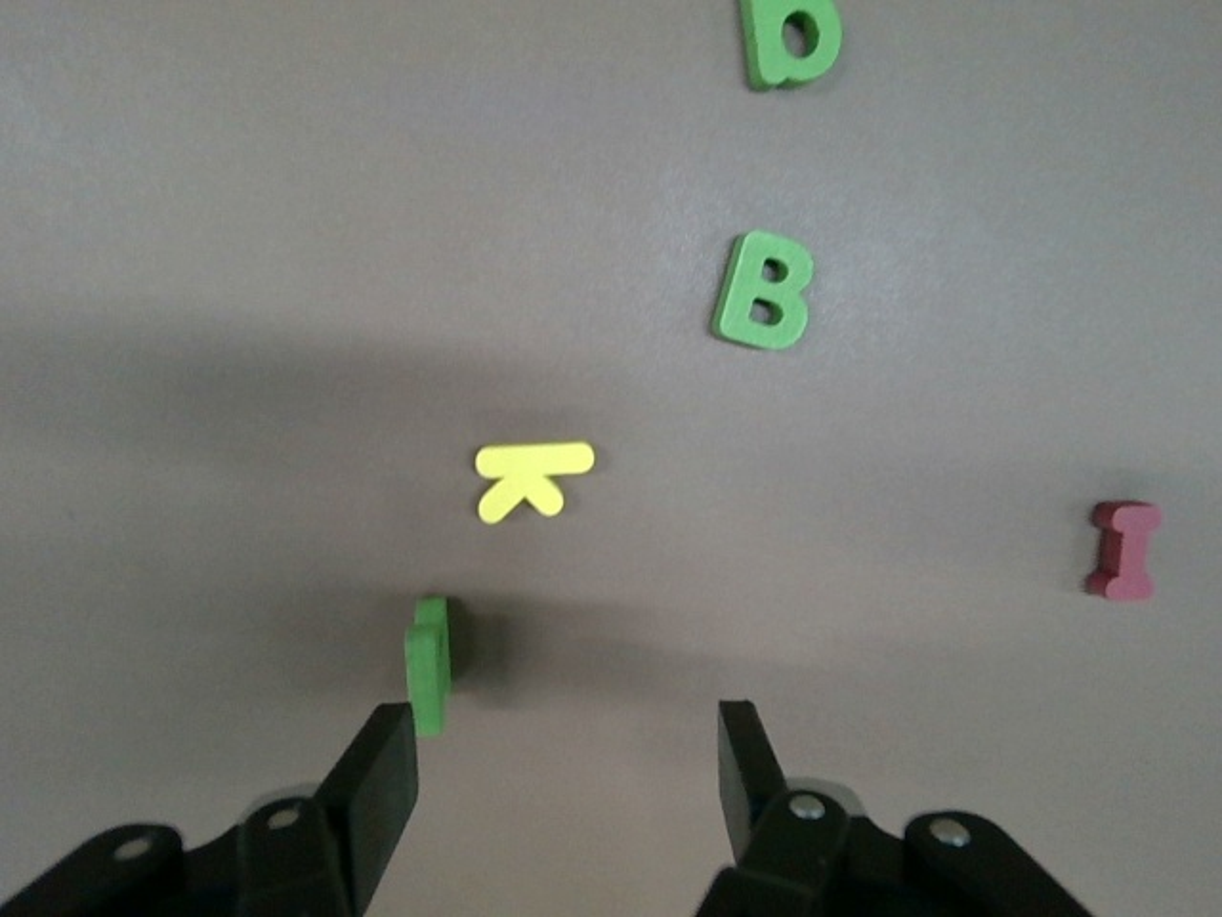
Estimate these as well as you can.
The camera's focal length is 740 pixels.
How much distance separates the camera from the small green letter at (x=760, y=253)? Maybe 20.7 centimeters.
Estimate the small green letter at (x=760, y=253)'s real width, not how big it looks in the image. My estimate is 2.4 centimeters.
